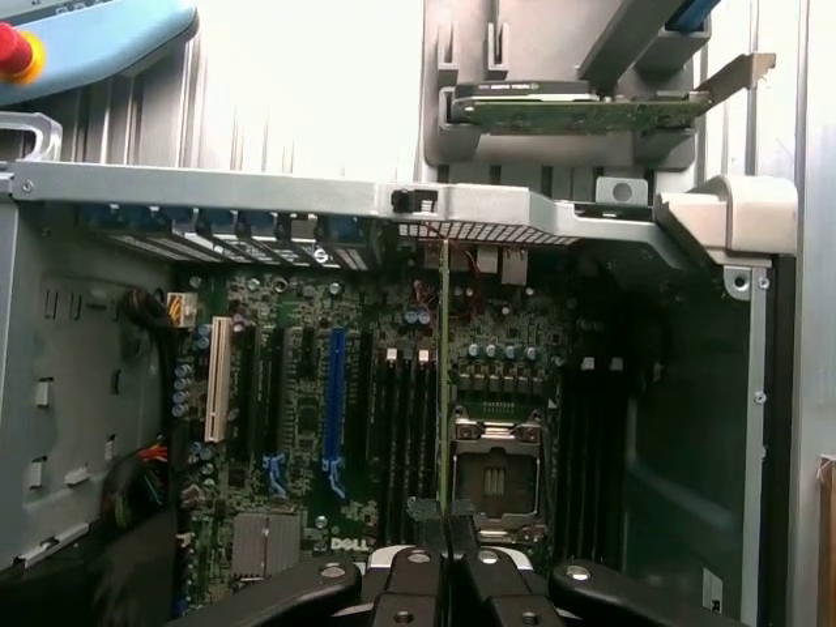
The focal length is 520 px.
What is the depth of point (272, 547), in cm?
35.2
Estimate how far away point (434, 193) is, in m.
0.221
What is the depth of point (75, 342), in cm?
26.5
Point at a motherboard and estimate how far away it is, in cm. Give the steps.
Position in the image: (306, 397)
Edge pixels: (190, 438), (559, 435)
Size in pixels = sqrt((559 - 190)^2 + (438 - 435)^2) = 369 px
Physical size ≈ 26.1 cm
Depth = focal length * physical size / size in pixels = 520 * 26.1 / 369 = 36.8 cm
